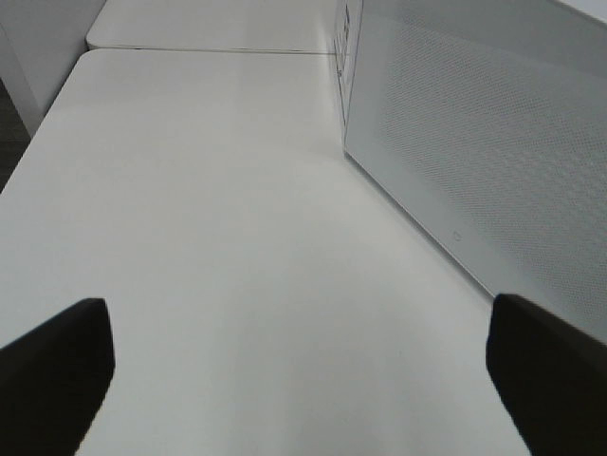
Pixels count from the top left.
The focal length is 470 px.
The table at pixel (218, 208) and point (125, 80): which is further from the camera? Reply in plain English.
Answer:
Point (125, 80) is the more distant one.
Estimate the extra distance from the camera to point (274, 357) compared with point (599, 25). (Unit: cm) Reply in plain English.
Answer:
9.7 cm, approximately.
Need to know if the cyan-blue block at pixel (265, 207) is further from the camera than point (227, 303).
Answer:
There isn't a cyan-blue block in this view.
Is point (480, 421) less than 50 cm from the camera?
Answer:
yes
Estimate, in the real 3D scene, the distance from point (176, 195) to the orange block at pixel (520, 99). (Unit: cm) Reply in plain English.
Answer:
The camera can't see the orange block from here.
